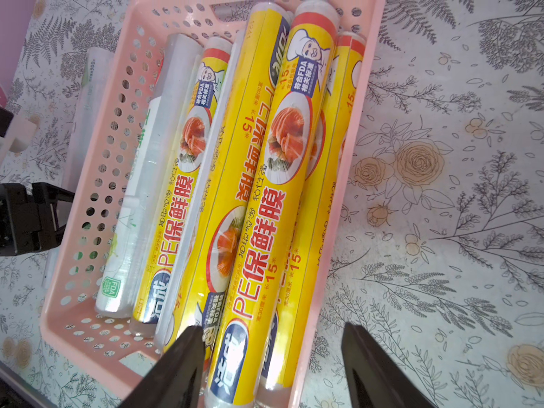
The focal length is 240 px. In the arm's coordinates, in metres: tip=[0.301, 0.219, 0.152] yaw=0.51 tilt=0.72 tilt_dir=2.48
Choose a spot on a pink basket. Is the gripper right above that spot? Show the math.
Pink basket: pixel (91, 338)
Where the gripper would land: (304, 308)
Offset right in the picture ~ -0.213 m
Offset up in the picture ~ -0.045 m
Picture right, in the arm's axes = (cos(yaw), sin(yaw)) = (cos(0.51), sin(0.51)) = (0.873, 0.488)
Picture up, in the arm's axes = (-sin(yaw), cos(yaw)) = (-0.488, 0.873)
Move = offset right * picture right + offset up * picture up = -0.213 * (0.873, 0.488) + (-0.045) * (-0.488, 0.873) = (-0.164, -0.143) m
New position = tip + move = (0.301, 0.219) + (-0.164, -0.143) = (0.137, 0.076) m
Distance to move = sqrt((-0.164)**2 + (-0.143)**2) = 0.218 m
Lined up (within 0.02 m)? 0.218 >= 0.02, so no
